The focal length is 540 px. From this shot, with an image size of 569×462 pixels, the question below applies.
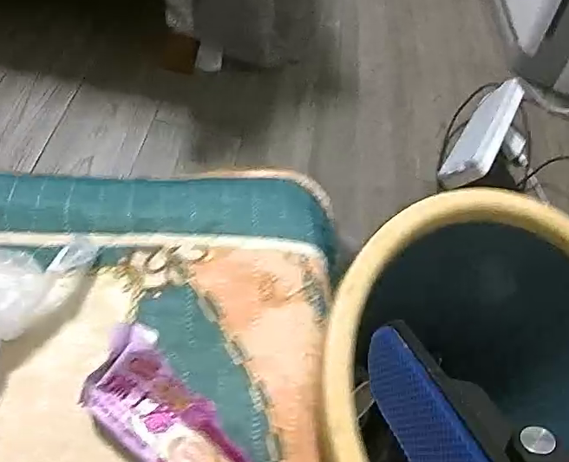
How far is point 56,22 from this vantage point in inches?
29.34

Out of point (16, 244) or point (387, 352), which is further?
point (16, 244)

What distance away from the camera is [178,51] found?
0.710 m

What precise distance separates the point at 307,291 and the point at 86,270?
0.129 metres

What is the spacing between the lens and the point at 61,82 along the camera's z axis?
0.679 m

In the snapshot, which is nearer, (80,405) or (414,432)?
(414,432)

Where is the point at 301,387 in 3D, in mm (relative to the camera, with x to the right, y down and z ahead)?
(12, 84, 279)

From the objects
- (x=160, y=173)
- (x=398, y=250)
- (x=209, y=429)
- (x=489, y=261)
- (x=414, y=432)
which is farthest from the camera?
(x=160, y=173)

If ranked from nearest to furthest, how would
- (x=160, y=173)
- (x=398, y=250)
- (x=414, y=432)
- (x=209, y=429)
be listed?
(x=414, y=432), (x=209, y=429), (x=398, y=250), (x=160, y=173)

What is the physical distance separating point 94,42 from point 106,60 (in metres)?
0.049

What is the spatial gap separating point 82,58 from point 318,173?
15.01 inches

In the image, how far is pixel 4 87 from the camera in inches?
25.82

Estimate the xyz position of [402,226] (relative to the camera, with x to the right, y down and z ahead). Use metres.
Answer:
(0.072, -0.002, 0.319)

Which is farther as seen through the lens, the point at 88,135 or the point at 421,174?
the point at 421,174

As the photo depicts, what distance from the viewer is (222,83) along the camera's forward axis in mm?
736

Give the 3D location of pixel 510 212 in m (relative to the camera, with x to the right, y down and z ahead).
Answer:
(0.159, -0.009, 0.348)

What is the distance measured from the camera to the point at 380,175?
701mm

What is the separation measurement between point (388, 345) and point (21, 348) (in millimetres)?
230

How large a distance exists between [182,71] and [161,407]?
587 millimetres

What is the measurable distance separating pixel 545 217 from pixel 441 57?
0.607m

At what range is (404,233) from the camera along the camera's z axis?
12.47 inches

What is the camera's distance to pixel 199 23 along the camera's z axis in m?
0.647

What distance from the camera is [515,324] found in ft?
1.343
